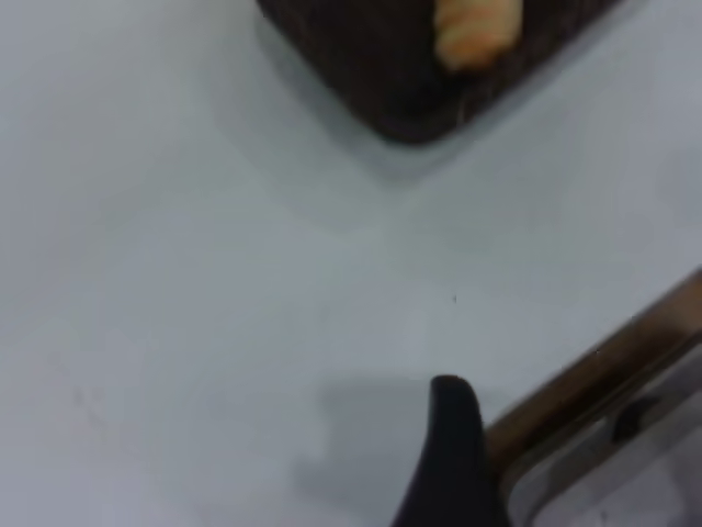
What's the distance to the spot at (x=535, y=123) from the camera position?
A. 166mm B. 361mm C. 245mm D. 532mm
D
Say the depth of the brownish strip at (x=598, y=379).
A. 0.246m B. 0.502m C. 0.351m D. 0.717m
B
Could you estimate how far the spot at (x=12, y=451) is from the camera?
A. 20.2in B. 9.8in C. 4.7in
A
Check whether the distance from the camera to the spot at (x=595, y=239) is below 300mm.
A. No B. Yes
A
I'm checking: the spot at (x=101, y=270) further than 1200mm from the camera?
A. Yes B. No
B
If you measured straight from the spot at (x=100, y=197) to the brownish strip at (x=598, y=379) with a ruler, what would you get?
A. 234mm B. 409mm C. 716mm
B
